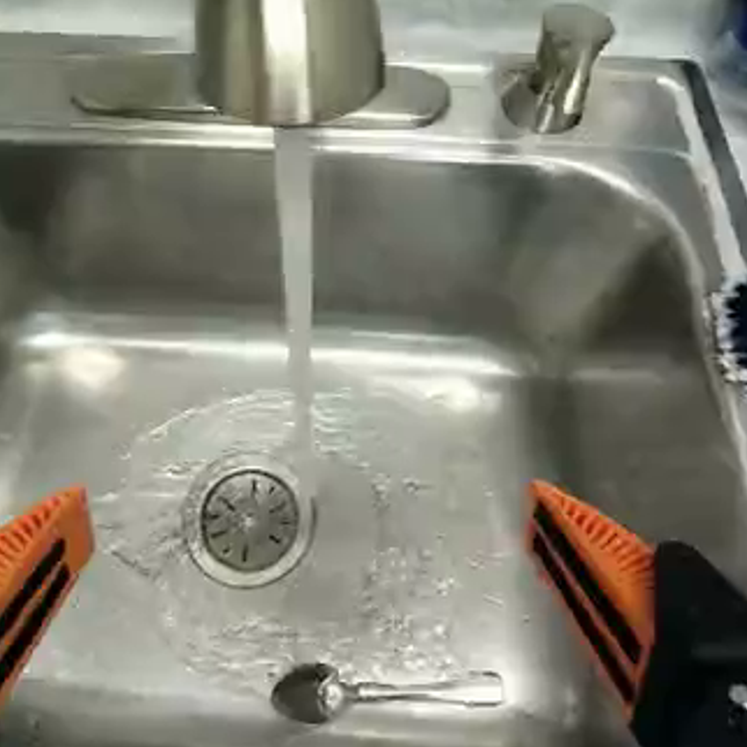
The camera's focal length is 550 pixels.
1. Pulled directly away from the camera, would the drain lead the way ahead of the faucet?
yes
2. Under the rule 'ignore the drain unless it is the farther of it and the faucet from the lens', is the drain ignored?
no
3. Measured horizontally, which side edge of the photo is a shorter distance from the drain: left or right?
left
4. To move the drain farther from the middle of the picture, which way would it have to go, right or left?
left
